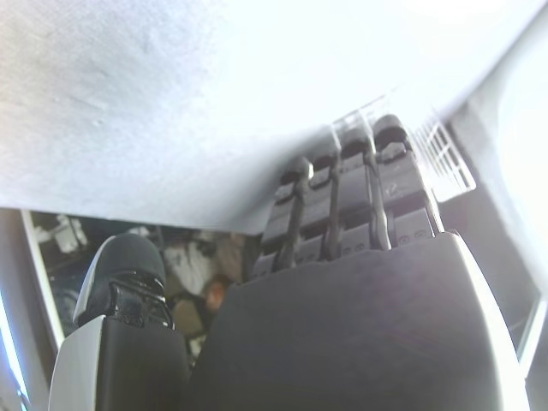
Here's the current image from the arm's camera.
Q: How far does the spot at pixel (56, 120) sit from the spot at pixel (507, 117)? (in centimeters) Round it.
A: 66 cm.
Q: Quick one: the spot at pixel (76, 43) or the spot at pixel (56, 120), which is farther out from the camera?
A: The spot at pixel (56, 120).
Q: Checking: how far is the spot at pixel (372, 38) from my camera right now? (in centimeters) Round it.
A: 27 cm.
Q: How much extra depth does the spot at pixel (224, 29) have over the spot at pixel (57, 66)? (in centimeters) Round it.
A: 3 cm.
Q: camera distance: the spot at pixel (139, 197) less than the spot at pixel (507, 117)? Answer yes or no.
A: Yes.
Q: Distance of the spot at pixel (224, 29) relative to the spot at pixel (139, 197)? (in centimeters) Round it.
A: 26 cm.
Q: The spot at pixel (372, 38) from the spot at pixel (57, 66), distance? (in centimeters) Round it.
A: 25 cm.
